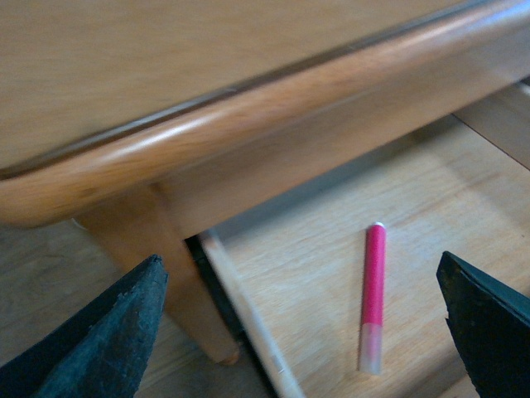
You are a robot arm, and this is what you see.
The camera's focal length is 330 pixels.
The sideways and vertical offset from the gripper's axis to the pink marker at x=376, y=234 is 0.096 m right and 0.115 m down.
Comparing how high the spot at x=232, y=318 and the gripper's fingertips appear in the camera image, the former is lower.
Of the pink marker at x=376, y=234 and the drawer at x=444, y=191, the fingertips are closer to the pink marker.
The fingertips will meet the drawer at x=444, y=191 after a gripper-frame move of 0.183 m right, 0.097 m down and 0.233 m forward.
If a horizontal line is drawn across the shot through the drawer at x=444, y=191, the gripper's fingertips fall below it.
